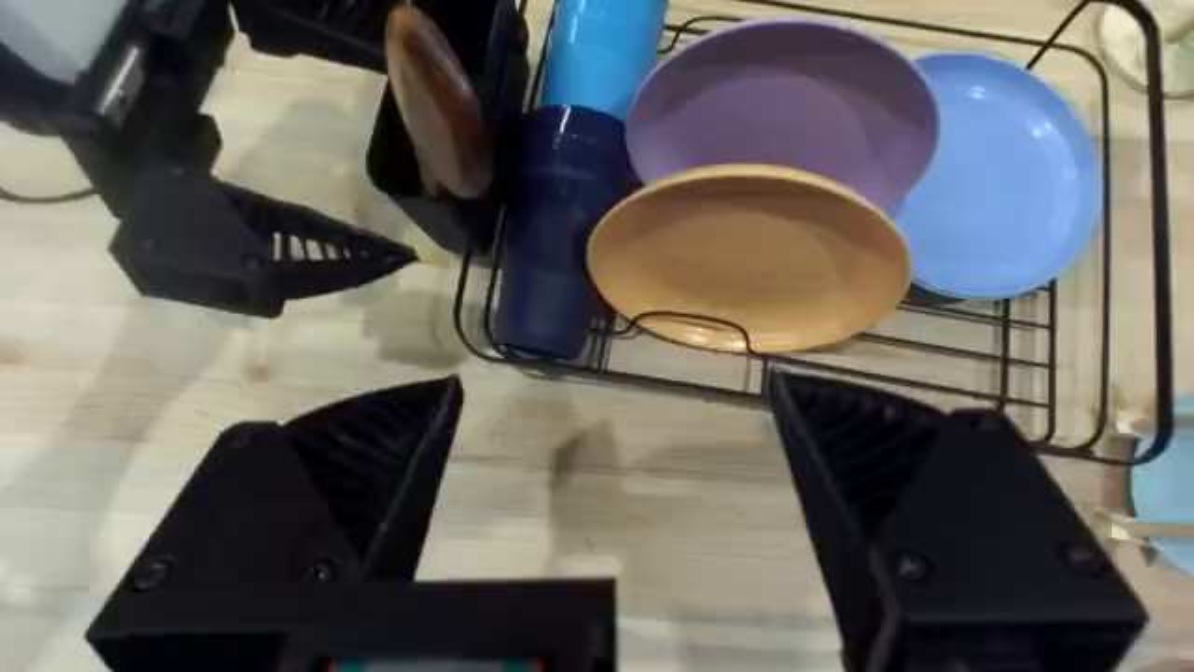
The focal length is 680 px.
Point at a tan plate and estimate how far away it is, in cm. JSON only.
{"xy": [749, 245], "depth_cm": 38.5}
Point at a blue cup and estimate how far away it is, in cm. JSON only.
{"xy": [573, 176], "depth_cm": 40.1}
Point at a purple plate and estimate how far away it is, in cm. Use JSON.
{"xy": [793, 94], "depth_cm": 38.9}
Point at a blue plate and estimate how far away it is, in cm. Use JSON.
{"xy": [997, 221], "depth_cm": 46.8}
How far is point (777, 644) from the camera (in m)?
0.428
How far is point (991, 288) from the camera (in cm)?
44.5
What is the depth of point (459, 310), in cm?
46.0
